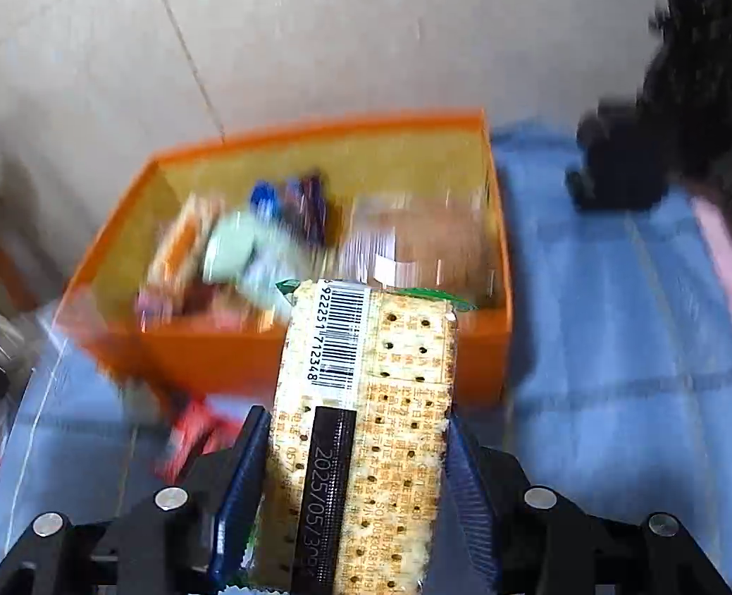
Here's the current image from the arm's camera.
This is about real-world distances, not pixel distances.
What is the distance between the spot at (554, 204) and the spot at (450, 70), measured point to point?
Answer: 17.0 cm
closest to cam between the spot at (450, 70) and the spot at (144, 340)?
Answer: The spot at (144, 340)
please estimate depth for the small red packet at (190, 434)
Answer: 30.4 cm
Is it the spot at (106, 77) or the spot at (547, 533) that's closer to the camera?
Answer: The spot at (547, 533)
From the camera's point of view, is the spot at (554, 204) more than 20 cm away? (yes/no)
Answer: Yes
Is the spot at (379, 273) at a shallower depth than the spot at (634, 2)? (yes/no)
Answer: Yes
